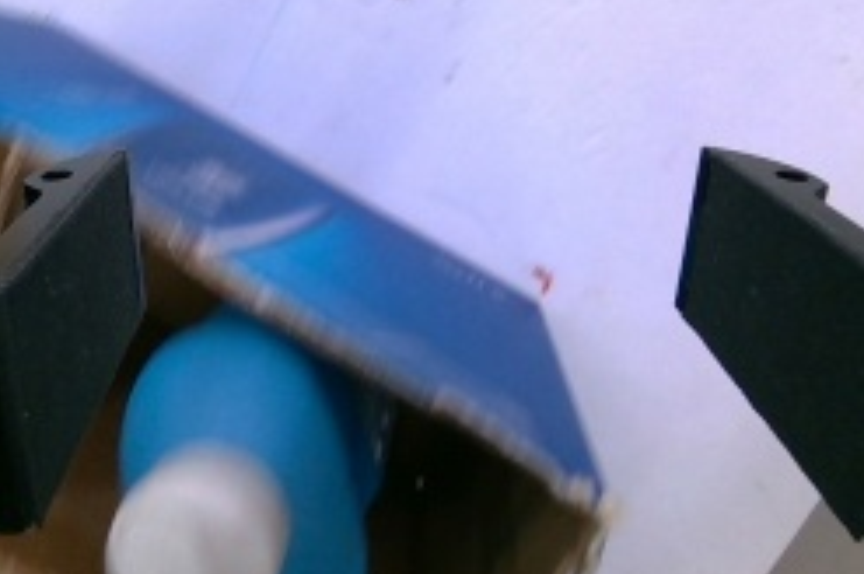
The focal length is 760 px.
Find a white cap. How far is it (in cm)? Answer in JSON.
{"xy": [201, 533], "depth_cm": 13.7}
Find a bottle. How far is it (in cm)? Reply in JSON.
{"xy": [257, 432], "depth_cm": 15.6}
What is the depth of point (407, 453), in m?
0.32
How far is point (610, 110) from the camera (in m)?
0.31
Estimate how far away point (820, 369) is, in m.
0.08
